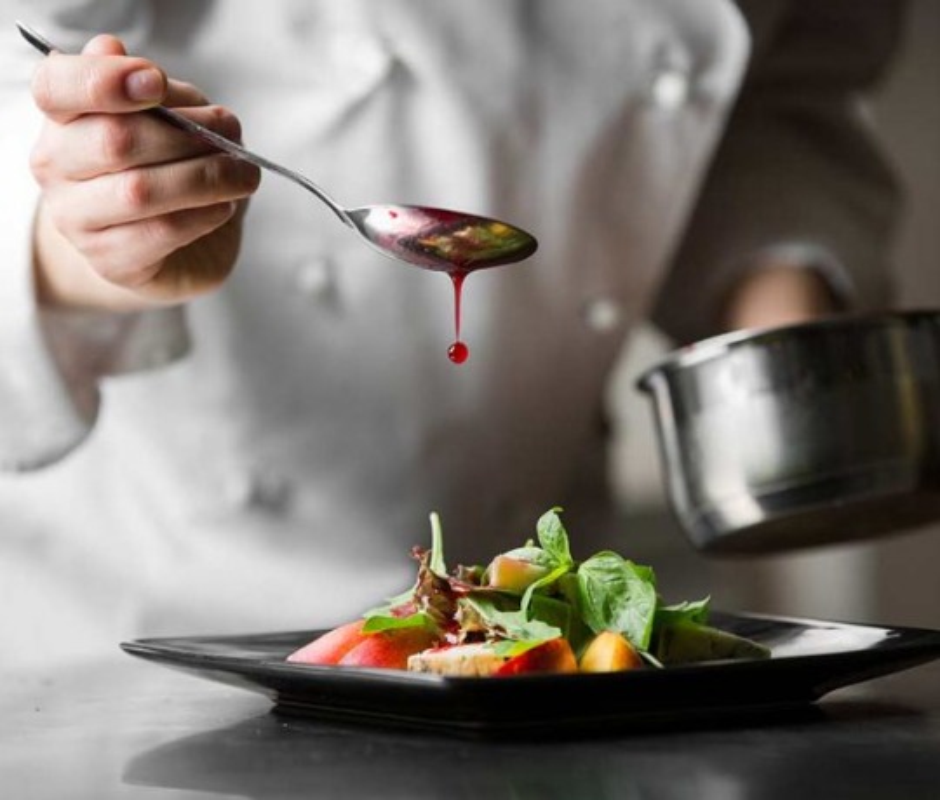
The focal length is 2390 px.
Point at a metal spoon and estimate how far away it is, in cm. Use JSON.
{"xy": [376, 221], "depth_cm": 85.2}
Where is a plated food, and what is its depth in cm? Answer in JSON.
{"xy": [528, 616], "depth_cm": 75.2}
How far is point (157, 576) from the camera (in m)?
1.167
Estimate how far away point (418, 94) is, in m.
1.194
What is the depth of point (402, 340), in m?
1.187
